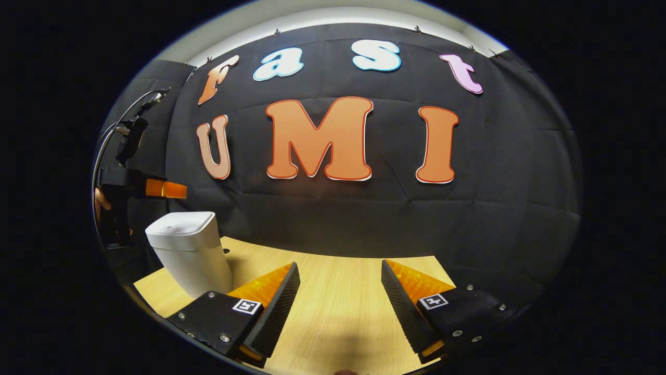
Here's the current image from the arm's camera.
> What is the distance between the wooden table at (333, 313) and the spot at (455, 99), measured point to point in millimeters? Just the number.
913
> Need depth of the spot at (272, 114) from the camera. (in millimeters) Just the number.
503
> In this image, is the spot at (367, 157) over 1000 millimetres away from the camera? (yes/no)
No.
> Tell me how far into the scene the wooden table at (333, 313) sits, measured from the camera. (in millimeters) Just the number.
354
